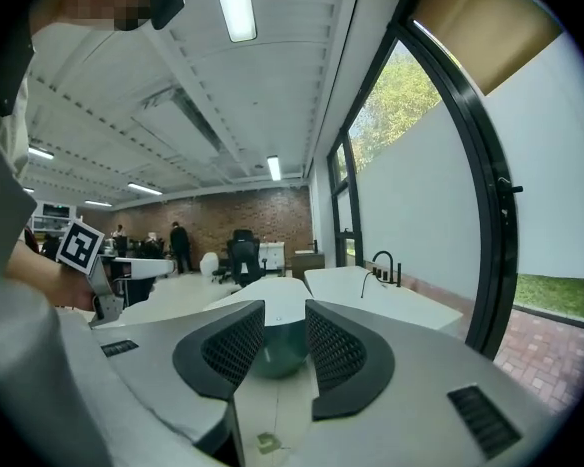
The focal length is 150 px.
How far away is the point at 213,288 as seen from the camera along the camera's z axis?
3361 mm

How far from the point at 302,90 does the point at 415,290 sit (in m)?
2.98

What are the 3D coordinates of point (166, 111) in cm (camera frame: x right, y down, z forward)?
(-175.8, -170.2, 135.1)

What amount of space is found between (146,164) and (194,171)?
1.47 meters

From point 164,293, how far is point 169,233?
3.36 meters

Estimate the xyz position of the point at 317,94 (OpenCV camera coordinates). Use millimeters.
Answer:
(442, -2224, 1888)

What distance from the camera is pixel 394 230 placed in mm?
1473

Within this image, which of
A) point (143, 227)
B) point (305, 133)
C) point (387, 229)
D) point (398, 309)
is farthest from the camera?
point (143, 227)

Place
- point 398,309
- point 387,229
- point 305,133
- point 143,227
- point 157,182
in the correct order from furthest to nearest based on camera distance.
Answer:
1. point 143,227
2. point 157,182
3. point 305,133
4. point 387,229
5. point 398,309

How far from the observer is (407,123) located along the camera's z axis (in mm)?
1018

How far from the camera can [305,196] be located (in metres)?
5.13

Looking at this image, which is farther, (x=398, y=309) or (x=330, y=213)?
(x=330, y=213)

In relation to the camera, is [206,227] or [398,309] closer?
[398,309]

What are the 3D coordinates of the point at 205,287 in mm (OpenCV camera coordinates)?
(-2164, 1396, 3426)

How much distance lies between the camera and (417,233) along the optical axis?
1152 millimetres

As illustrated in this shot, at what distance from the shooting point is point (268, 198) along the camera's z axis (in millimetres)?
5127

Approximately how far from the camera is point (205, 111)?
67.69 inches

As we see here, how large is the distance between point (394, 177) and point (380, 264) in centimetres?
103.3

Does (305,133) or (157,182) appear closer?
(305,133)

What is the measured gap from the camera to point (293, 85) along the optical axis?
67.10 inches

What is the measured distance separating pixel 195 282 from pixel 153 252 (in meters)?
1.81

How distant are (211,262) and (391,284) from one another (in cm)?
478.9

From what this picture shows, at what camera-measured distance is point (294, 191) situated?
5142mm
